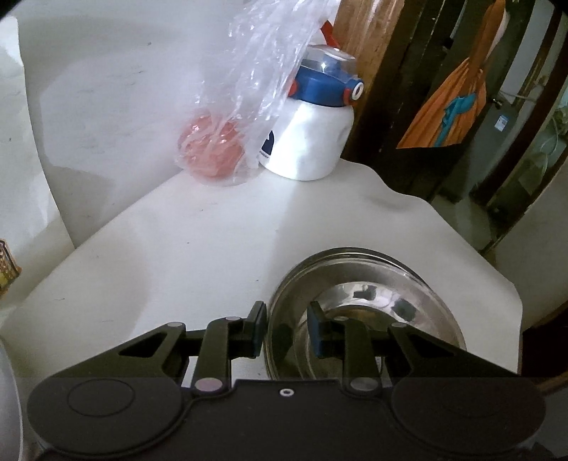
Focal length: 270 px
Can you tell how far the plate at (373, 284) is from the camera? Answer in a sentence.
In camera coordinates, the plate at (373, 284) has a depth of 199 mm.

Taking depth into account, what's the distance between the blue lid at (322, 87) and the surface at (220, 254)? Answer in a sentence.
distance from the blue lid at (322, 87) to the surface at (220, 254) is roughly 191 mm

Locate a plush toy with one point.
I can't tell, because I don't see any plush toy.

